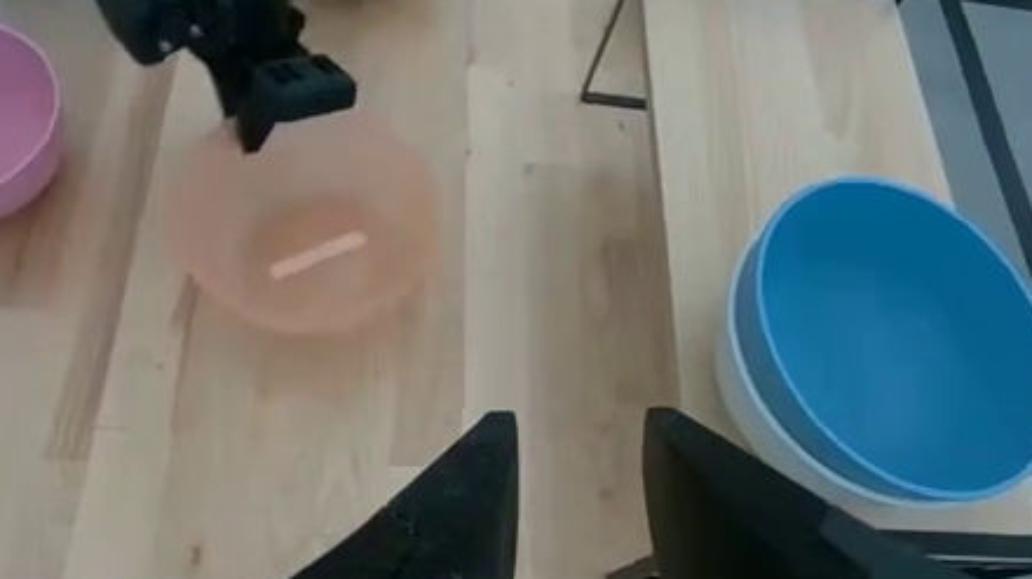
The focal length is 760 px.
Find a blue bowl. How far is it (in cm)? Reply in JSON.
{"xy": [887, 329], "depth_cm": 38.7}
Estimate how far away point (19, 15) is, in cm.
59.9
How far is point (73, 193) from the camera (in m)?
0.541
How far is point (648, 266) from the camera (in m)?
0.598
